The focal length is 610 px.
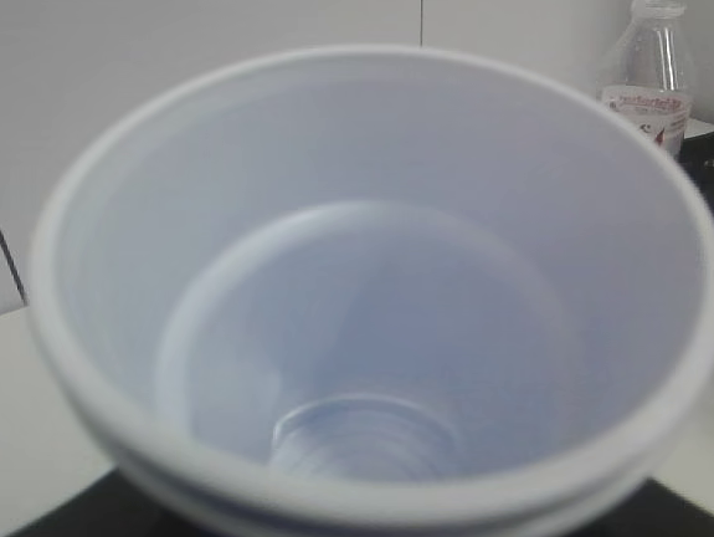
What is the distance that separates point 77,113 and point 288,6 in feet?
0.625

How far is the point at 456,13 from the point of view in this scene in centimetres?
61.2

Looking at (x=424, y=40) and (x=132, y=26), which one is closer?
(x=132, y=26)

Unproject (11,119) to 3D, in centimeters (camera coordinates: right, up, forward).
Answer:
(-24.1, 10.4, 42.9)

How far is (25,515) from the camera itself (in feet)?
1.092

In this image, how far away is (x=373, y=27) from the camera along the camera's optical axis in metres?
0.563

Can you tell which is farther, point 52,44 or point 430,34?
point 430,34

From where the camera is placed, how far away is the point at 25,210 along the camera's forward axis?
463 mm

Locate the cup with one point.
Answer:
[370, 308]

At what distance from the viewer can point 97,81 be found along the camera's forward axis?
1.474 feet

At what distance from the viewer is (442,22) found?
0.608 metres

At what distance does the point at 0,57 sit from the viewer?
408mm

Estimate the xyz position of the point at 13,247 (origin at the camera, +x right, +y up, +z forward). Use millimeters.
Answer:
(-262, 16, 470)

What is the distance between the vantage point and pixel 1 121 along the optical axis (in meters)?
0.425

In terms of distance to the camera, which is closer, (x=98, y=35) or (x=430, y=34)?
(x=98, y=35)

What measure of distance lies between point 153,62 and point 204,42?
0.143 ft

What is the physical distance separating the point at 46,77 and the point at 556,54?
1.837 feet

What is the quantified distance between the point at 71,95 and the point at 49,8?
0.059m
